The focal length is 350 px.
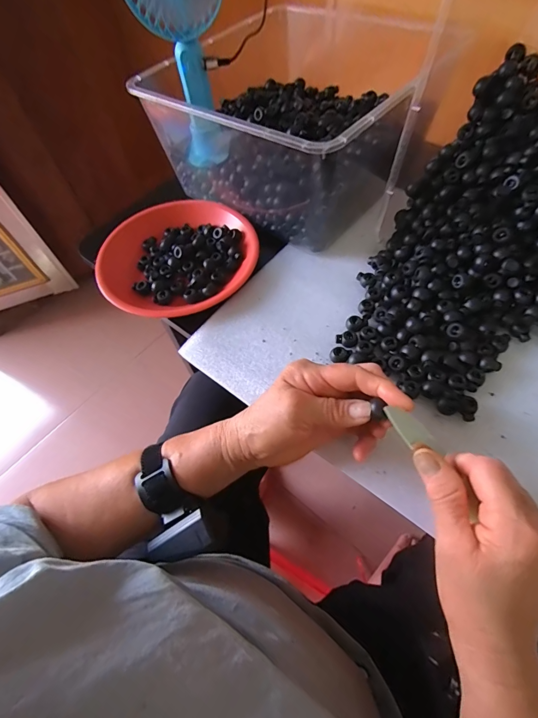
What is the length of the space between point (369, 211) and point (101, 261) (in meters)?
0.34

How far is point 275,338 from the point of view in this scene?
376 millimetres

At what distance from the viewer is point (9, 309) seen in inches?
49.42

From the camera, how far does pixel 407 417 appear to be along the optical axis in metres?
0.32

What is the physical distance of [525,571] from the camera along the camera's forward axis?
0.20 m

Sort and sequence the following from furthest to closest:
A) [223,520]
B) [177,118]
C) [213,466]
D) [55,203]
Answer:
[55,203], [223,520], [177,118], [213,466]

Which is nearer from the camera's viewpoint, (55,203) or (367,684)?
(367,684)

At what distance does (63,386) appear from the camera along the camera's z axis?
1.56 m

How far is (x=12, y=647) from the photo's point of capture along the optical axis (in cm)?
17.4

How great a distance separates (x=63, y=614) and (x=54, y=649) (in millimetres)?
19

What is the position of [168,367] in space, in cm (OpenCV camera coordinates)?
(-37.2, 3.1, 130.0)

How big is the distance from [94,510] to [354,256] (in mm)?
384

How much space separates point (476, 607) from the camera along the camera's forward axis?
0.21 m

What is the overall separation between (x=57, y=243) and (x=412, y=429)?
137.0cm

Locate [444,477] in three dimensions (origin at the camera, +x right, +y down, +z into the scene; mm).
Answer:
(119, 81, 240)

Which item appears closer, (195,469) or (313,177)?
(195,469)

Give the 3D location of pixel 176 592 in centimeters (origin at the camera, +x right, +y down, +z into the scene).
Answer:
(-6.5, 16.5, 24.9)

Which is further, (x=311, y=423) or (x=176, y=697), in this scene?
(x=311, y=423)

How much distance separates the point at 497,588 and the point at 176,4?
1.859 feet

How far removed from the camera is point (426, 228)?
387 mm

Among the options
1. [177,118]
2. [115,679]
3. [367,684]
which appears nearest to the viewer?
[115,679]

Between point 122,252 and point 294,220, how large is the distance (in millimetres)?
217

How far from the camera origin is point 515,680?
0.666 feet
